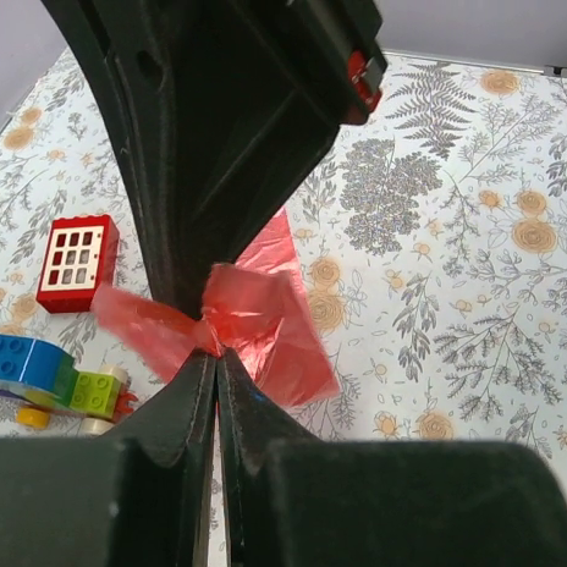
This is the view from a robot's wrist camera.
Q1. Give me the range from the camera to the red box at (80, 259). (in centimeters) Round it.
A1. Approximately 48 centimetres.

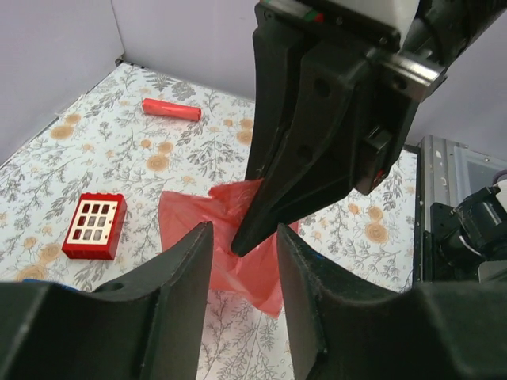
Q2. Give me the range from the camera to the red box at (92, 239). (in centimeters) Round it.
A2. Approximately 43 centimetres.

